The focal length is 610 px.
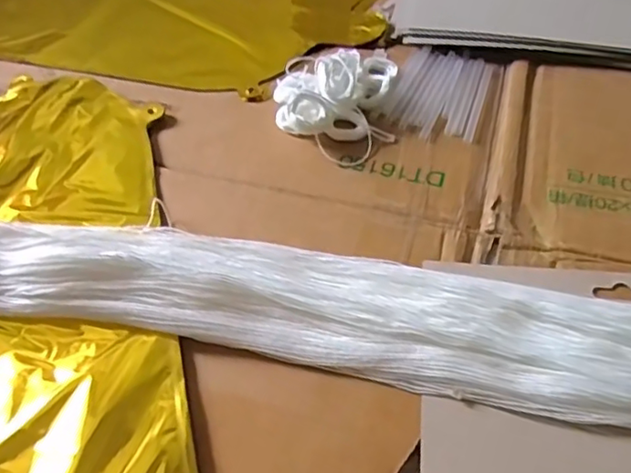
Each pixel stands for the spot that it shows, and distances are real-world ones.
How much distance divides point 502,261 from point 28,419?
24.4 cm

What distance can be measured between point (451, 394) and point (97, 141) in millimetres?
264

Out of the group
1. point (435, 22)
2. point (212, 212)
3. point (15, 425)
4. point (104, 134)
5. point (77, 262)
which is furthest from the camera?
point (435, 22)

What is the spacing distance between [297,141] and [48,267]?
0.168m

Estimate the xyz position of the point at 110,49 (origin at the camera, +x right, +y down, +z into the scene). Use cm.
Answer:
(-15.8, -14.3, 47.0)

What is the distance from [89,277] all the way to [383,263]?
145 mm

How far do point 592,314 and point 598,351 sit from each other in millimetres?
17

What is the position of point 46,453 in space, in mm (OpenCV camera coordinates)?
(-115, 92, 252)

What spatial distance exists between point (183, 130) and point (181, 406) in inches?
7.96

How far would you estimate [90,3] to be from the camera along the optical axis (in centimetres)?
51.3

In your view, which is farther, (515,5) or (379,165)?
(515,5)

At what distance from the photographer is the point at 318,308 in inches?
11.28

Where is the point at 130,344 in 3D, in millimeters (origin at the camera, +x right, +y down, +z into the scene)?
(-89, 52, 288)

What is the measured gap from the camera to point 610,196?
0.352 m

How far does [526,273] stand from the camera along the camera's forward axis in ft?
1.042

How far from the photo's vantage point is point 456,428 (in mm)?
264

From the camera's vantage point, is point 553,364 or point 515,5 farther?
point 515,5

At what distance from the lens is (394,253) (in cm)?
32.9

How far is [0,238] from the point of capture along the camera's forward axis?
12.24 inches

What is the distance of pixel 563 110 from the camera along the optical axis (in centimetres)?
40.7

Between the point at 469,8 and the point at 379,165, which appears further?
the point at 469,8

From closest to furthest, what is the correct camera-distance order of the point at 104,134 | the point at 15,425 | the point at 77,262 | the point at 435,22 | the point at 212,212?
the point at 15,425 < the point at 77,262 < the point at 212,212 < the point at 104,134 < the point at 435,22

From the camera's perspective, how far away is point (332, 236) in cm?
33.9
